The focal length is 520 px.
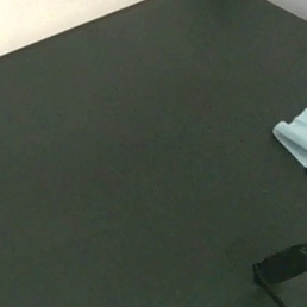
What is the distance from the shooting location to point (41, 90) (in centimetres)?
56.2

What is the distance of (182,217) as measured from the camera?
0.479 meters

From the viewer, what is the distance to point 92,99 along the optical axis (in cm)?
57.0

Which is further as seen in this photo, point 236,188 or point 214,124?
point 214,124

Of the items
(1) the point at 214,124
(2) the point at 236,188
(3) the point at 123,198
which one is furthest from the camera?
(1) the point at 214,124

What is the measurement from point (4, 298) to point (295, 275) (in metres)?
0.235

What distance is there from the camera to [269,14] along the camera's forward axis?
0.805m

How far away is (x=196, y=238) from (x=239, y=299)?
0.062 m

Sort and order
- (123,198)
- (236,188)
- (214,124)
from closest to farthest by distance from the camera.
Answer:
1. (123,198)
2. (236,188)
3. (214,124)

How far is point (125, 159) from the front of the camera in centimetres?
51.6

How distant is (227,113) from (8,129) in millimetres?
249

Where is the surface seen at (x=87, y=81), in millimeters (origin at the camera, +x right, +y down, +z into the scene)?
(-77, -83, 592)

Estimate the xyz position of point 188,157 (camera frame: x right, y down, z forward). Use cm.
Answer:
(3.3, 0.4, 53.9)

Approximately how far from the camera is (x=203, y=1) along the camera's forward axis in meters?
0.794

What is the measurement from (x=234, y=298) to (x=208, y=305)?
0.023m

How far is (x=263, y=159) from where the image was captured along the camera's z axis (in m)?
0.564

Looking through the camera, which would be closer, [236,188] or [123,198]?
[123,198]

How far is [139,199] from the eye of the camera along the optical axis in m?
0.482

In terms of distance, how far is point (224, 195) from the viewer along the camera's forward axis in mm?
512

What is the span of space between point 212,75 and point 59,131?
22.4 cm

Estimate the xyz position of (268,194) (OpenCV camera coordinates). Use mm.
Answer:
(107, 39, 526)

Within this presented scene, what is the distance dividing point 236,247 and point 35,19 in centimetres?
35.5
